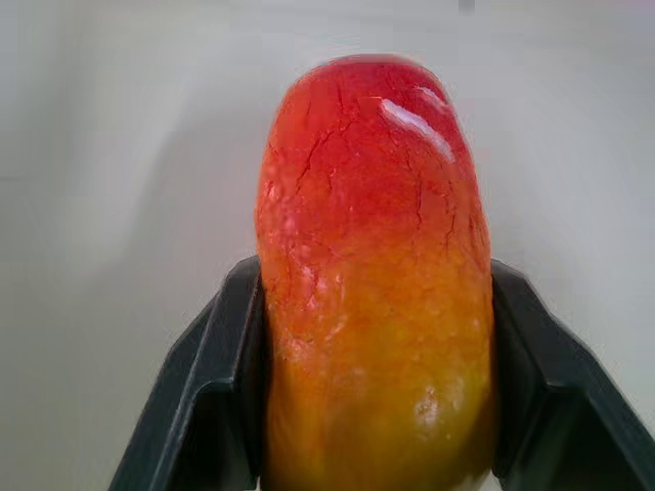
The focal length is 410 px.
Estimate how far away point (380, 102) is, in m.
0.07
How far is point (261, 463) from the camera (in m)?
0.06
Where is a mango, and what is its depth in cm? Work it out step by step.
Location: (372, 227)
Opposite edges: (262, 277), (490, 271)
Size in pixels = √((490 − 262)² + (277 − 271)²) = 228 px
Real size ≈ 3.8 cm
Distance from the camera = focal length × real size ÷ size in pixels = 410 × 3.8 ÷ 228 = 6.8 cm
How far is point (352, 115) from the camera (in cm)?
7.1
